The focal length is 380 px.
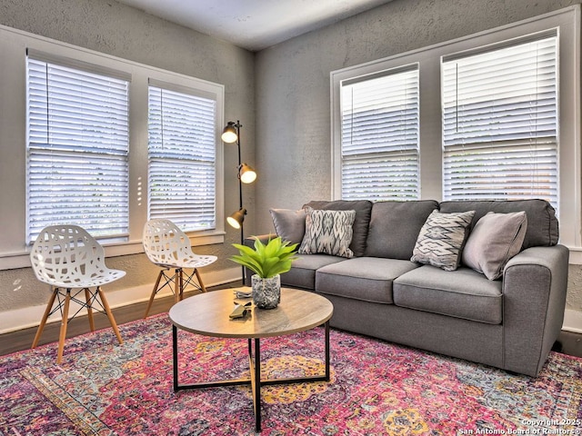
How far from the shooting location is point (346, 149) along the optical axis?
159 inches

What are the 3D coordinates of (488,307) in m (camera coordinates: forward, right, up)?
(2.12, 1.09, -0.50)

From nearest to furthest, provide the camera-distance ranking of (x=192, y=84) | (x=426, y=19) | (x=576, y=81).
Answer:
(x=576, y=81)
(x=426, y=19)
(x=192, y=84)

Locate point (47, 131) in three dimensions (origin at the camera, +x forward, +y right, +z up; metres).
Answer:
(3.12, -1.98, 0.71)

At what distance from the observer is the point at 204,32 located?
4.27m

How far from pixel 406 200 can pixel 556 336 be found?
5.32 feet

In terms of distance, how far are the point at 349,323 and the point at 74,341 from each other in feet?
6.42

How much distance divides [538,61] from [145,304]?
391 centimetres

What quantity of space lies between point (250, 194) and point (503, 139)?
9.53 ft

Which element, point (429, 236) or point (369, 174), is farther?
point (369, 174)

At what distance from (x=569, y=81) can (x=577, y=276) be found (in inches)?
55.9

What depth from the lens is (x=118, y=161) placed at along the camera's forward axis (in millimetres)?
3590

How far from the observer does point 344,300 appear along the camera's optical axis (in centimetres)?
278

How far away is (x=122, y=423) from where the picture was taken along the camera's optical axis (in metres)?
1.70

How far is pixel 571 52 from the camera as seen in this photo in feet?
9.03

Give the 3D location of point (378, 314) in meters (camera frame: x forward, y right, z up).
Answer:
(2.61, 0.60, -0.66)

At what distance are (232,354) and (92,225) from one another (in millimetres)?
1874

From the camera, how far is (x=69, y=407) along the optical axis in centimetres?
183

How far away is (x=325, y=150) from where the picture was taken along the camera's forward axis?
424cm

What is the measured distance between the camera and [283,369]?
2211 millimetres

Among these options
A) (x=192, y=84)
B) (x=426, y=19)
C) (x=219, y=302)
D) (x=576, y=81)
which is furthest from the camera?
(x=192, y=84)

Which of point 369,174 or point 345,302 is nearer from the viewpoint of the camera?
point 345,302
